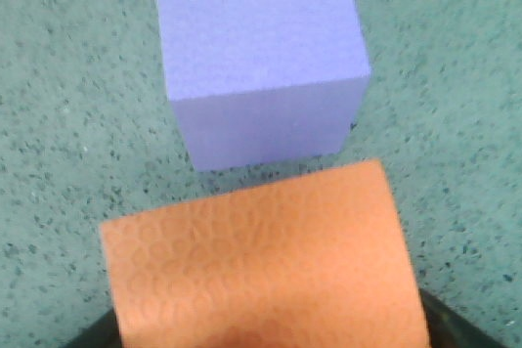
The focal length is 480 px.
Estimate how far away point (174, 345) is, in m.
0.088
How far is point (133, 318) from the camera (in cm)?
8.8
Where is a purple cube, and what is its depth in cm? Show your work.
Pixel: (268, 75)
Edge pixels: (166, 86), (369, 67)
Size in the image = sqrt((369 - 166)^2 + (86 - 67)^2) = 204 px
True size: about 5.8 cm
Depth = focal length * true size / size in the image = 480 * 5.8 / 204 = 13.6 cm
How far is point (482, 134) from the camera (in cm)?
19.8
